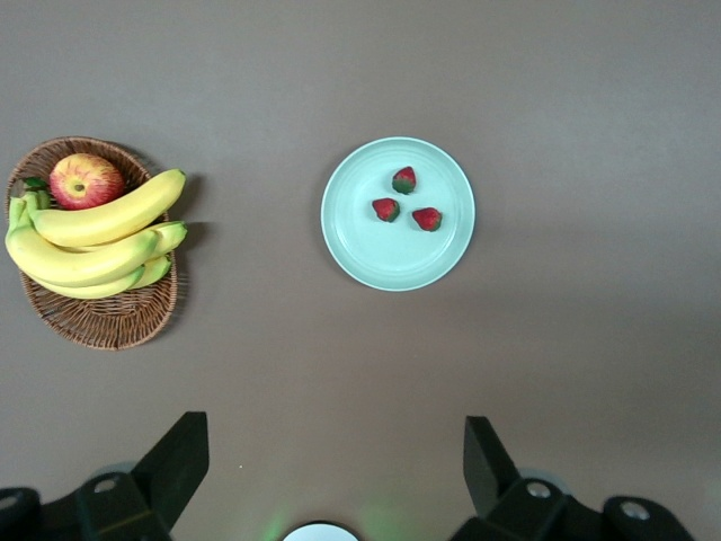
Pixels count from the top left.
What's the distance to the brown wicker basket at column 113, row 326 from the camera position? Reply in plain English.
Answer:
From the viewpoint of this photo, the brown wicker basket at column 113, row 326 is 602 mm away.
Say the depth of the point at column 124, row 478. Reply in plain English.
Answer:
From the lens, the point at column 124, row 478 is about 112 mm away.
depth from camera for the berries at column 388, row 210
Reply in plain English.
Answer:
Along the camera's viewing axis, the berries at column 388, row 210 is 554 mm out.
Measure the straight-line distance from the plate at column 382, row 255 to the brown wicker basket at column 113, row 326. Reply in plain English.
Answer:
The segment joining the plate at column 382, row 255 and the brown wicker basket at column 113, row 326 has a length of 386 mm.
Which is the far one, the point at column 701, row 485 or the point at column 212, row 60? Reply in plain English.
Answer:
Measured from the camera, the farther of the point at column 701, row 485 and the point at column 212, row 60 is the point at column 701, row 485.
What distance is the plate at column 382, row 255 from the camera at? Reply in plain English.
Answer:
In this image, the depth of the plate at column 382, row 255 is roughly 594 mm.
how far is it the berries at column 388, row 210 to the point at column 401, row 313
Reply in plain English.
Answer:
Taking depth into account, the berries at column 388, row 210 and the point at column 401, row 313 are 155 mm apart.
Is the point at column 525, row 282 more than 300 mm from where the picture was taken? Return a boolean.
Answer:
true
